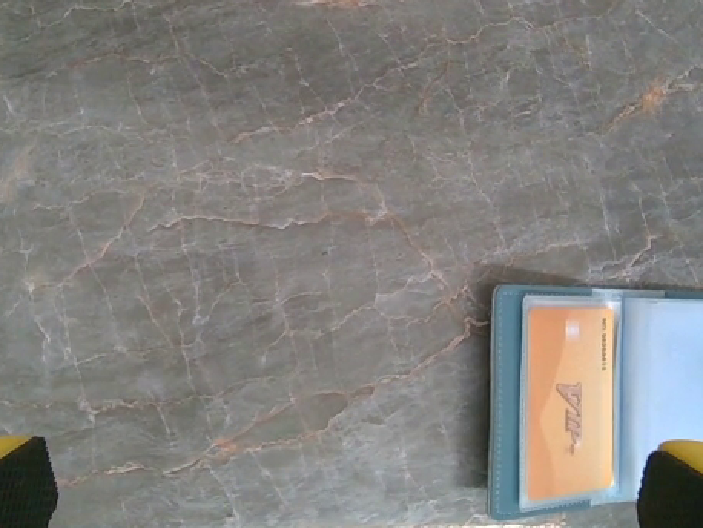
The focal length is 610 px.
If grasping right here misses the tan credit card located at (570,338), was the gripper too far to the right or left in the camera view?
Answer:
left
If a curtain were drawn across the photo starting from the right edge, would the tan credit card located at (570,338) be hidden before the centre is?
Answer:
yes
